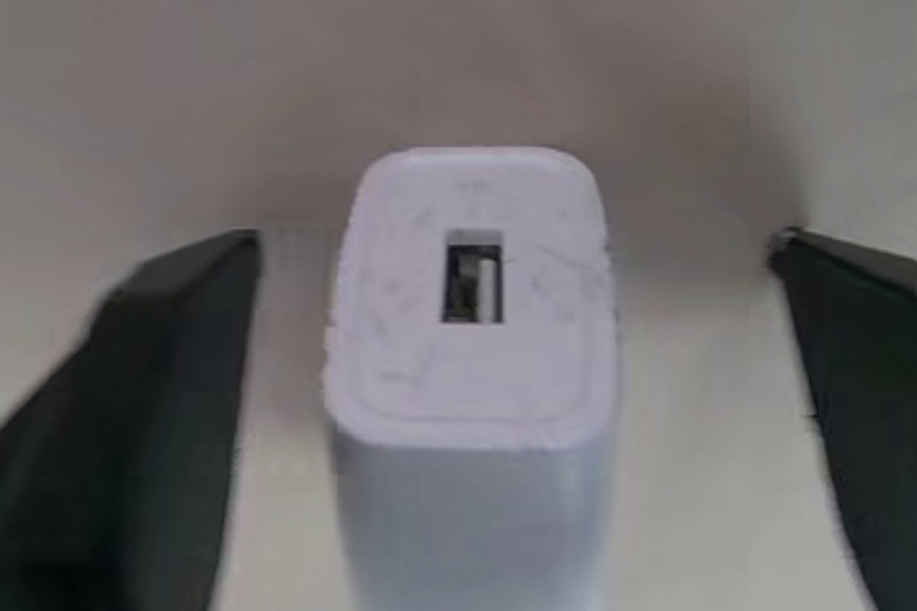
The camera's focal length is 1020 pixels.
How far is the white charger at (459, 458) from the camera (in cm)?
8.2
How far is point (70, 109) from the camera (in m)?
0.102
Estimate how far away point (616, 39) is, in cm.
9.5
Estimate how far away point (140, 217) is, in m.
0.109
